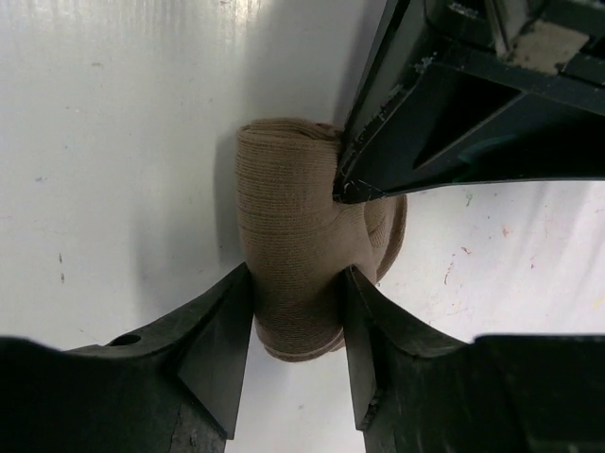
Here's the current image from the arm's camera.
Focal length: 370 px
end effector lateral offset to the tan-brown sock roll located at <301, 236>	Right 0.2 cm.
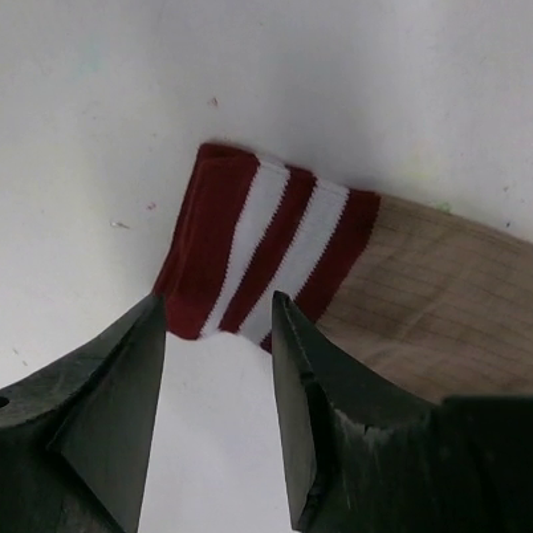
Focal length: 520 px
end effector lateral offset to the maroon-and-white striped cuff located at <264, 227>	Right 1.5 cm.
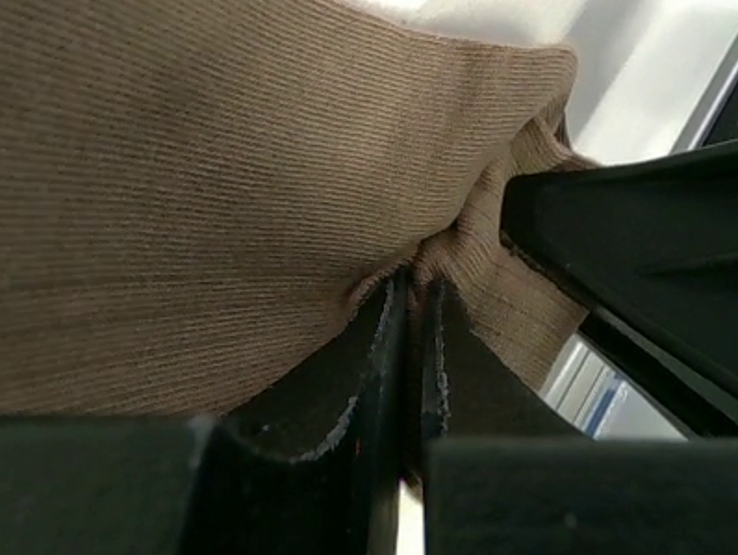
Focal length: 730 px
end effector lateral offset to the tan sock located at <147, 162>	Left 3.4 cm.
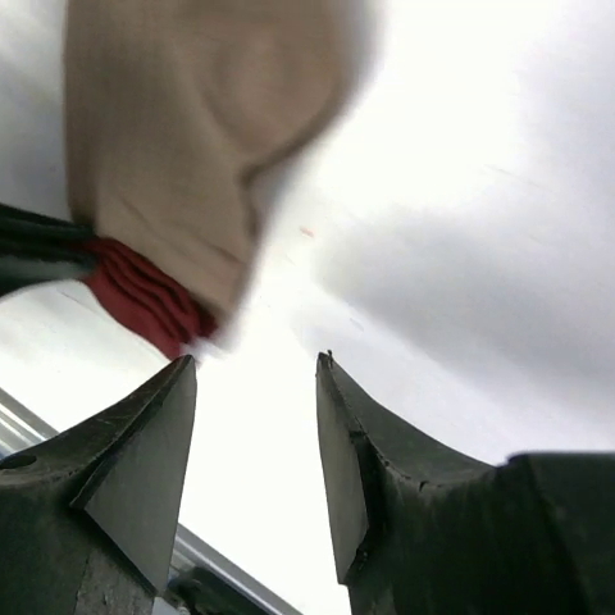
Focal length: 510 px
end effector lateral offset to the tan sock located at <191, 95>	Left 2.1 cm.
